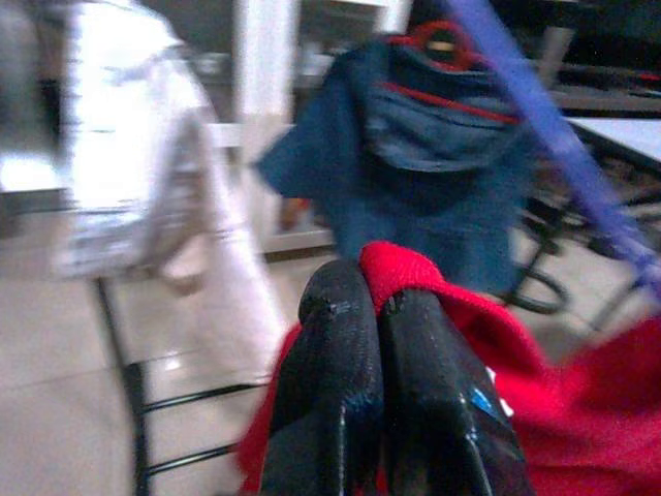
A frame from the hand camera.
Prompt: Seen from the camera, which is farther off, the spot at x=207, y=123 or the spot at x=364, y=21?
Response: the spot at x=364, y=21

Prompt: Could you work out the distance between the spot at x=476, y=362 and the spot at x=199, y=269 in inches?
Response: 18 inches

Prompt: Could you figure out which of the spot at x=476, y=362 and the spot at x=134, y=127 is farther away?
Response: the spot at x=134, y=127

